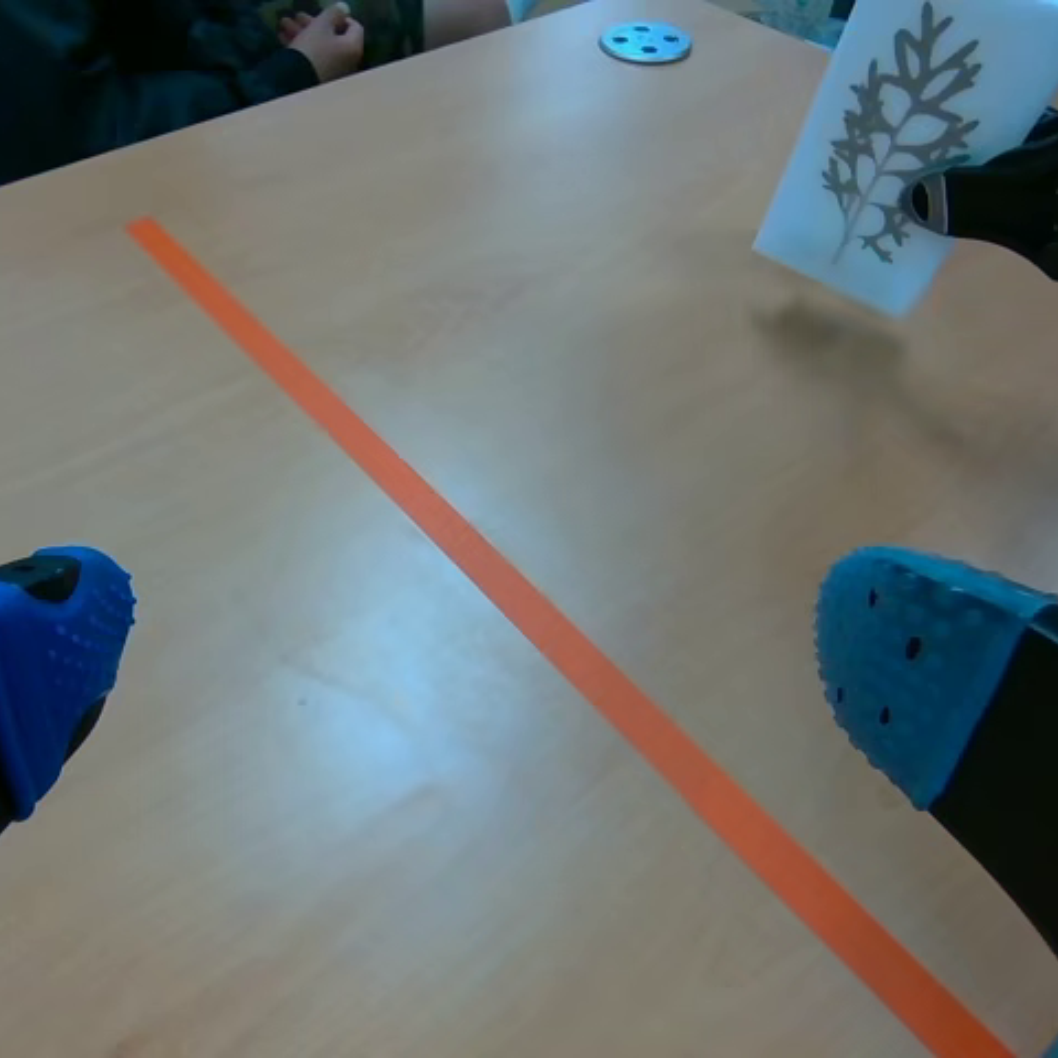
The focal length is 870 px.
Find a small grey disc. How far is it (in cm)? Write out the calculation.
Position in the image: (635, 42)
Opposite edges: (600, 42), (691, 42)
Size in the image = 691 − 600 = 91 px
Real size ≈ 7.4 cm
Distance = focal length × real size / size in the image = 870 × 7.4 / 91 = 70.7 cm
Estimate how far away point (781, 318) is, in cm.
48.0
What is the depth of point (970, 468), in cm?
41.2
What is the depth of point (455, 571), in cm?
37.2
